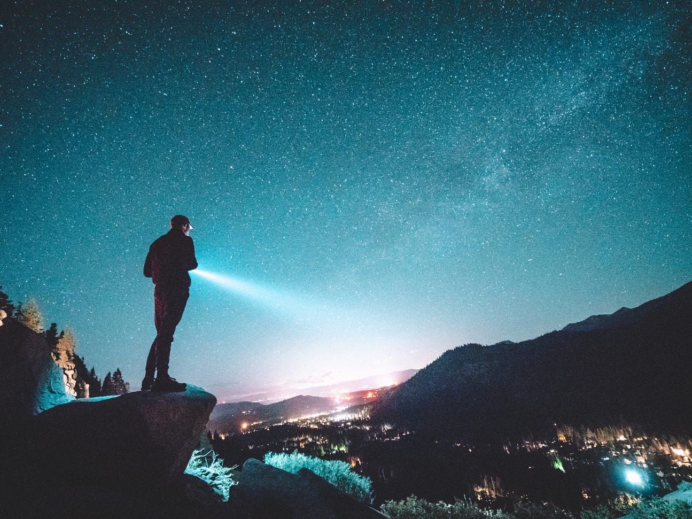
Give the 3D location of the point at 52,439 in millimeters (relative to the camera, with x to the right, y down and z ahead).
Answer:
(-4868, 2973, 4461)

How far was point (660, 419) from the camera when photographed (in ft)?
234

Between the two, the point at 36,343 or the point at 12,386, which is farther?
the point at 36,343

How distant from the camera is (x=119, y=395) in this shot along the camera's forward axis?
18.6 ft

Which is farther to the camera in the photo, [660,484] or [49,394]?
[660,484]

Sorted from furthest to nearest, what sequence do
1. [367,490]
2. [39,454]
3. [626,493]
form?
1. [626,493]
2. [367,490]
3. [39,454]

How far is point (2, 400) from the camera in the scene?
458 cm

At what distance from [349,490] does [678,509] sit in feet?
76.9

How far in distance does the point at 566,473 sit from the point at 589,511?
45.4 m

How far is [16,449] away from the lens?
4.13 meters

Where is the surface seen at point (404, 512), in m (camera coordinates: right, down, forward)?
(3.56, 15.48, 16.44)

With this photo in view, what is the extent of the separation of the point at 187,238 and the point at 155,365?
3175 millimetres

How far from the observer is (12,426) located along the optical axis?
4.47 m

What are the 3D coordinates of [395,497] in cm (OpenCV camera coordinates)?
(917, 4410, 4969)

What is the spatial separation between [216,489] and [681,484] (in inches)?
2278

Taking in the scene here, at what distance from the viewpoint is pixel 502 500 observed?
4555cm

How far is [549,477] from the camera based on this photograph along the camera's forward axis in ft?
177

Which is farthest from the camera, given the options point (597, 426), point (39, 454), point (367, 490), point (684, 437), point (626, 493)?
point (597, 426)

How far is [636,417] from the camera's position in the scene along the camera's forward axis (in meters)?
75.5

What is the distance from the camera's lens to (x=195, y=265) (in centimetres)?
627

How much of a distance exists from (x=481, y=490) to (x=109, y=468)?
66935mm

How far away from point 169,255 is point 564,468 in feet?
280

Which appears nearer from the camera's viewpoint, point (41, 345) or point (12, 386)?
point (12, 386)
